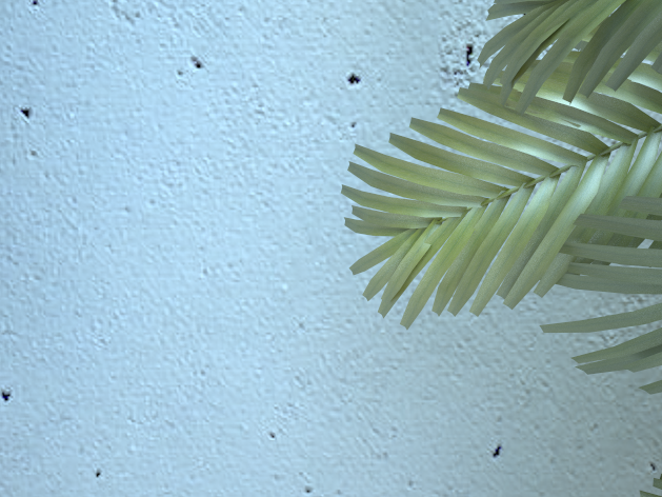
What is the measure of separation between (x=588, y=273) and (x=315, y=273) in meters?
0.44

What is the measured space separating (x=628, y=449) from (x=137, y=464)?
0.52m

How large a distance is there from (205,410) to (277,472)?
99mm

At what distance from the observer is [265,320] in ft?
3.20

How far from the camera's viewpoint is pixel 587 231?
573 millimetres

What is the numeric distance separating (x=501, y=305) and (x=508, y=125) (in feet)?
0.62

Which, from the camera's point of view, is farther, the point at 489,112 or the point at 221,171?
the point at 221,171

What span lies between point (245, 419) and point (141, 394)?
0.37 feet

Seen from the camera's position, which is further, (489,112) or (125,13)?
(125,13)

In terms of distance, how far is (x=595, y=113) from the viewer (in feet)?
1.83

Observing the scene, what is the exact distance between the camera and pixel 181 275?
0.97 meters

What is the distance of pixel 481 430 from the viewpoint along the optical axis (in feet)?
3.24

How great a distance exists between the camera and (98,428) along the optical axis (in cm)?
96

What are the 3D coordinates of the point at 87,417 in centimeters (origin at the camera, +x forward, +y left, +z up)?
(96, 25, -18)

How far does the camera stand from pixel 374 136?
986 mm

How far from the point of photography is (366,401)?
38.6 inches

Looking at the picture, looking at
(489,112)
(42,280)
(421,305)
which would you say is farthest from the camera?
(42,280)

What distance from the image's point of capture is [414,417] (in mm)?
982

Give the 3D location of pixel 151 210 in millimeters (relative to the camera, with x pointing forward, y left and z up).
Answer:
(971, 189, 40)

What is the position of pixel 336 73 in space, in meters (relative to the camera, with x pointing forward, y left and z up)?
(0.98, -0.01, 0.18)

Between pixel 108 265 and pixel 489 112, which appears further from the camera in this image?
pixel 108 265

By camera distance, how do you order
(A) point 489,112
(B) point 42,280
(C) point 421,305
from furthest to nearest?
1. (B) point 42,280
2. (C) point 421,305
3. (A) point 489,112

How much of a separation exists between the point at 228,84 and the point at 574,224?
1.67 ft
